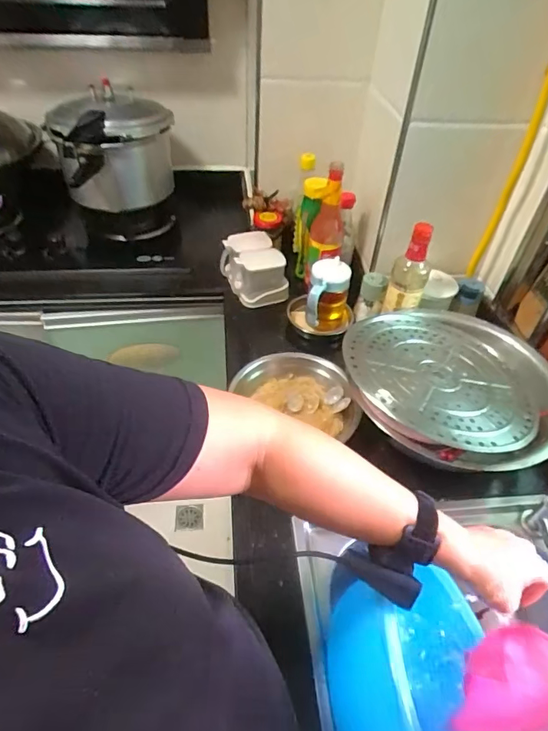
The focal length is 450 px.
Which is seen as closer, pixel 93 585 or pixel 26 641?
pixel 26 641

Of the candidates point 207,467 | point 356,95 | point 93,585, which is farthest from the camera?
point 356,95

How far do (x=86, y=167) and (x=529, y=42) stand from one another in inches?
40.78

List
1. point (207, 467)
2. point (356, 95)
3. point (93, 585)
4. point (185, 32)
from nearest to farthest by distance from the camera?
point (93, 585)
point (207, 467)
point (356, 95)
point (185, 32)

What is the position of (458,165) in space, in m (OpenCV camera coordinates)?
(0.339, -0.369, 0.835)

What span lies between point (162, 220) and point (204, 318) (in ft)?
1.181

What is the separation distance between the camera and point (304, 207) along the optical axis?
99.4 cm

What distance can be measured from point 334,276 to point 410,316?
163 millimetres

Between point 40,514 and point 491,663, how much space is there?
0.517 metres

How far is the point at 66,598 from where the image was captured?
199 millimetres

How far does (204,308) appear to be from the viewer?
1.067 metres

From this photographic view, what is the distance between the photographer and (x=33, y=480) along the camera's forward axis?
0.714 ft

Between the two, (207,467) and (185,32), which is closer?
(207,467)

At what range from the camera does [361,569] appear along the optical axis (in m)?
0.432

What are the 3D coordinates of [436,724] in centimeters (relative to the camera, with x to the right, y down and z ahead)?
(21.9, 48.3, 60.9)

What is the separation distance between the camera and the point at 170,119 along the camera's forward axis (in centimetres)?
109.1

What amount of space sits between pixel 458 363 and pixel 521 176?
36.7 centimetres

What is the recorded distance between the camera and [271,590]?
592 millimetres

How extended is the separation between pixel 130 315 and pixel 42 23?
2.427ft

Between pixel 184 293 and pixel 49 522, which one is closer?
pixel 49 522

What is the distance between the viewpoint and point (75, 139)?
3.294 ft

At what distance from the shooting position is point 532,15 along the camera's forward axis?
0.964 meters

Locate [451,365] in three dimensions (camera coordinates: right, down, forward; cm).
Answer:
(29.3, 0.0, 74.8)
